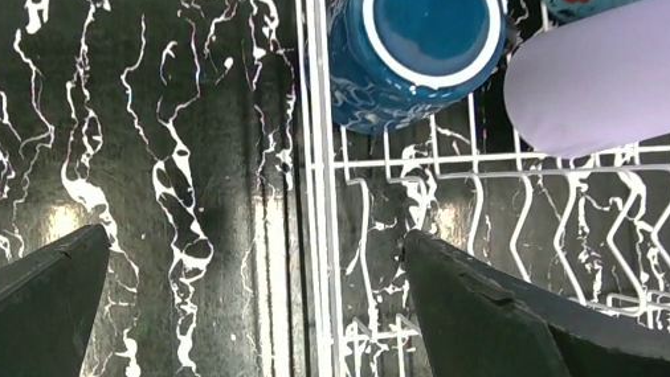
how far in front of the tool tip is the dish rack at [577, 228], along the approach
5.0 inches.
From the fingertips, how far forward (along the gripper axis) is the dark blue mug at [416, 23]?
5.2 inches.
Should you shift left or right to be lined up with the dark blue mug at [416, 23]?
Right.
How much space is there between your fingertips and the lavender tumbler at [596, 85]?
9.1 inches.
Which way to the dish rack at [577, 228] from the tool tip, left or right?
Right.
